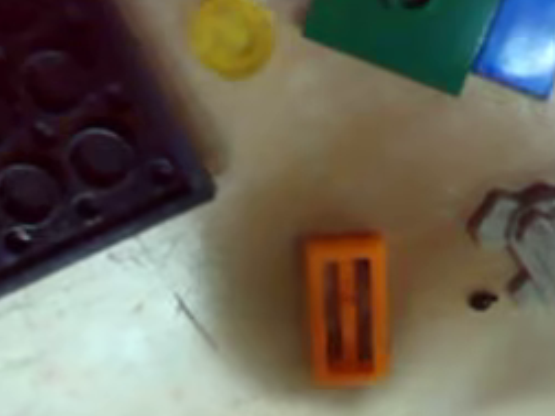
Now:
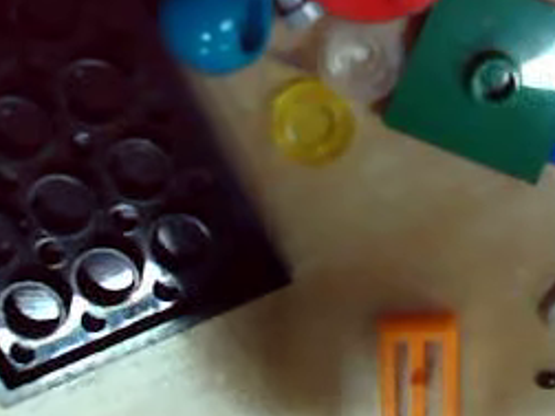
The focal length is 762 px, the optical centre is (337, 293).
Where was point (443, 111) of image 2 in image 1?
[362, 21]
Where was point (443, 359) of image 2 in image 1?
[373, 280]
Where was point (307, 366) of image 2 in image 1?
[235, 289]
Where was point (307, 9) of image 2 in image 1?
out of view
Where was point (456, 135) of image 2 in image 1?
[377, 43]
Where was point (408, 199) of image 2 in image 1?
[332, 113]
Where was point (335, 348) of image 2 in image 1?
[264, 270]
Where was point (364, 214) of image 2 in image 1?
[288, 129]
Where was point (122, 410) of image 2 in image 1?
[50, 336]
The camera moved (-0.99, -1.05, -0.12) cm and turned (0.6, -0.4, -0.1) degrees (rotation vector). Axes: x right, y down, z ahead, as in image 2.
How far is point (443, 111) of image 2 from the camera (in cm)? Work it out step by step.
In image 1: (362, 21)
Lens distortion: small
With the camera's turn undone = (362, 21) rotated by (-0.6, 0.4, 0.1) degrees = (368, 30)
Disparity in y = 30 − 111 = -81 px
Pixels from centre = 30 − 293 = -263 px
Depth = (focal length × move down − pixels from centre × move ahead) / disparity = (762 × (-1.05) − (-263) × (-0.12)) / (-81) = (-800.1 − 31.56) / (-81) = -831.66 / (-81) = 10.3 cm
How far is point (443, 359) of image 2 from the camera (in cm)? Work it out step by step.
In image 1: (373, 280)
Lens distortion: small
With the camera's turn undone = (373, 280) rotated by (-0.6, 0.4, 0.1) degrees = (378, 288)
Disparity in y = 288 − 359 = -71 px
Pixels from centre = 288 − 293 = -5 px
Depth = (focal length × move down − pixels from centre × move ahead) / disparity = (762 × (-1.05) − (-5) × (-0.12)) / (-71) = (-800.1 − 0.6) / (-71) = -800.7 / (-71) = 11.3 cm
